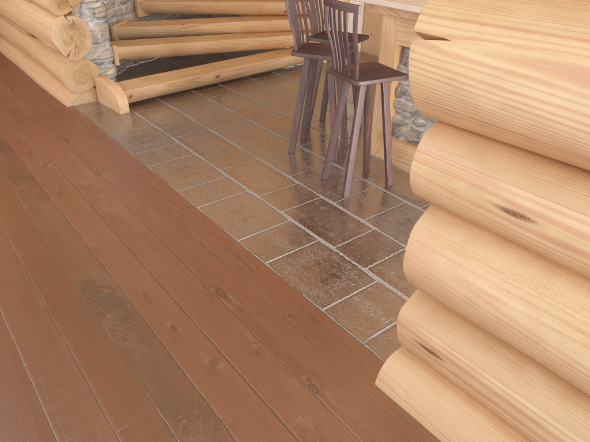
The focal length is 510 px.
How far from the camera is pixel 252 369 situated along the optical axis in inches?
92.4

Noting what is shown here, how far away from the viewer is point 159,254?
3.10 meters

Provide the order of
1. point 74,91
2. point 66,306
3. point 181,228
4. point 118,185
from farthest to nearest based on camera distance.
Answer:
point 74,91
point 118,185
point 181,228
point 66,306

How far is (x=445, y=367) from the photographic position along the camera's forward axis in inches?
79.7

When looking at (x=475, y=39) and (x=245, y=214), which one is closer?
(x=475, y=39)

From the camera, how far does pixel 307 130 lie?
484 centimetres

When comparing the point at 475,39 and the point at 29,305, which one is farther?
the point at 29,305

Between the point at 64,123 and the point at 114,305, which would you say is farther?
the point at 64,123

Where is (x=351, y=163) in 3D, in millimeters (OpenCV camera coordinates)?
(400, -409, 3641)

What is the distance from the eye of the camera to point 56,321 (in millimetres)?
2593

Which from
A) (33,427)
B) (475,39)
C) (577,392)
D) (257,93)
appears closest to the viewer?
(475,39)

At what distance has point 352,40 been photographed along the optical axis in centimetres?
430

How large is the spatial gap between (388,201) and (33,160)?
289 cm

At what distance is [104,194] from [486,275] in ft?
9.47

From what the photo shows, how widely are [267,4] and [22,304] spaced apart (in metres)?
5.14

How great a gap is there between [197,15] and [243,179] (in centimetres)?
414

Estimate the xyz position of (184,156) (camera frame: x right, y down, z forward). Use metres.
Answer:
(-0.94, -0.55, 4.31)

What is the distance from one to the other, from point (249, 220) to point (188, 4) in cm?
420

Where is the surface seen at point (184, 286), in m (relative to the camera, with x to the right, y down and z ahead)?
(-0.62, 0.36, 2.85)

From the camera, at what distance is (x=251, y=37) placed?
6.31 metres

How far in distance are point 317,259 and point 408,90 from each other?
1.70 m

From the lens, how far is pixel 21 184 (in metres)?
3.84

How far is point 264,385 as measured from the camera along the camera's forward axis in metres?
2.27
